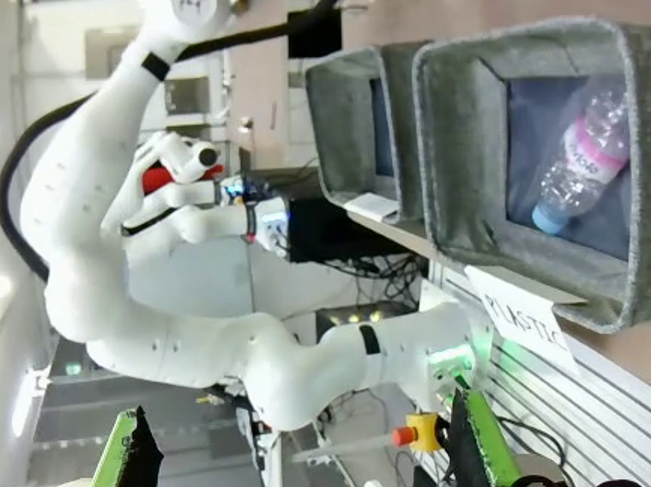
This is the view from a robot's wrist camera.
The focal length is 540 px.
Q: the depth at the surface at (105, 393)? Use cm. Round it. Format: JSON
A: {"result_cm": 427}
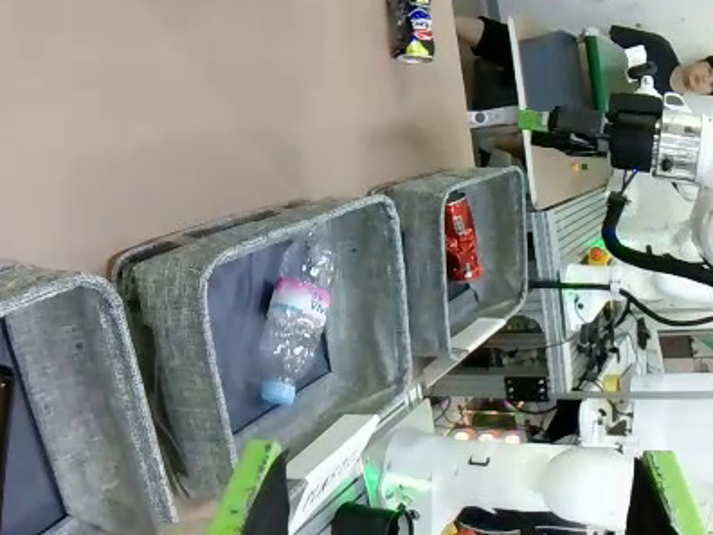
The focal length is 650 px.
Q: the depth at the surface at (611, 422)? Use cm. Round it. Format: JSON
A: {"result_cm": 202}
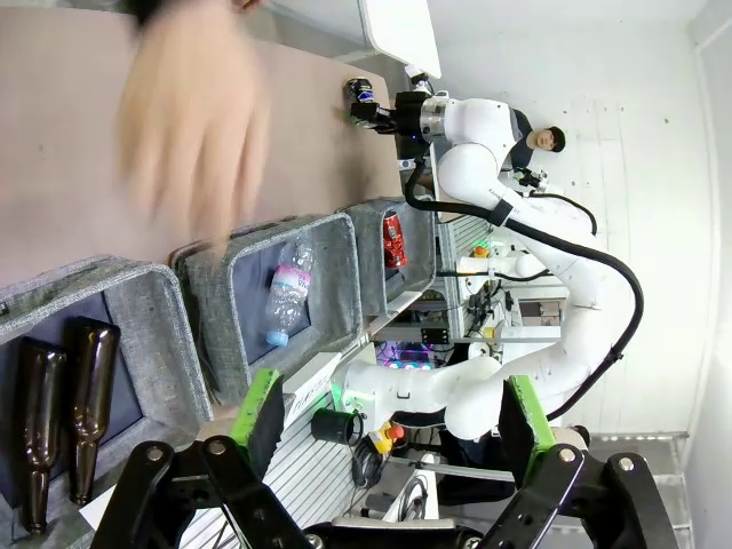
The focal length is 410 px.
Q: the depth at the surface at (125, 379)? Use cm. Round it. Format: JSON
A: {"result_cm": 41}
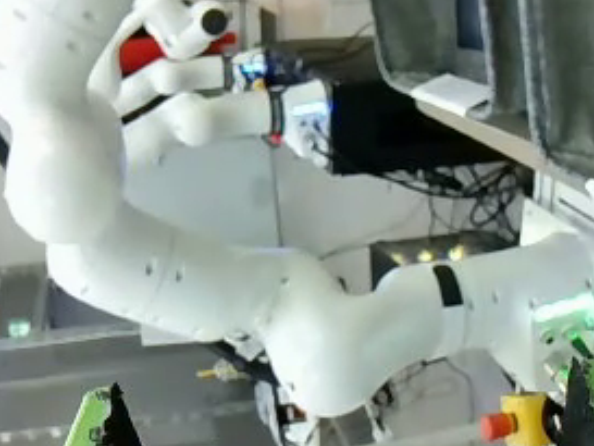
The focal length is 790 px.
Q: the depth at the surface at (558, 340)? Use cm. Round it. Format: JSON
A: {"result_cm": 88}
